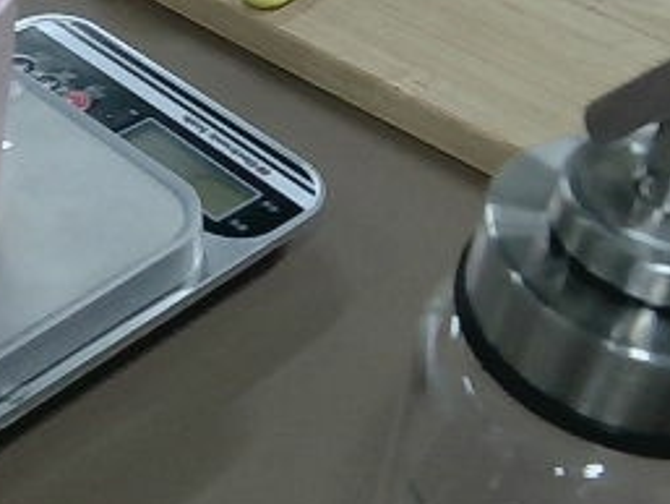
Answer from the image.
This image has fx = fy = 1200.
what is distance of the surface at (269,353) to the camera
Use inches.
roughly 14.5 inches
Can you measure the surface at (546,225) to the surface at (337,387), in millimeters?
roughly 202 millimeters
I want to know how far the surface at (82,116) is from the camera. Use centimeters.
roughly 38.2 centimeters
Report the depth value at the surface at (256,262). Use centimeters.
roughly 39.7 centimeters
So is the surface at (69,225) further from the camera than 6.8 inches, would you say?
yes
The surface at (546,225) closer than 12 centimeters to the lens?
no
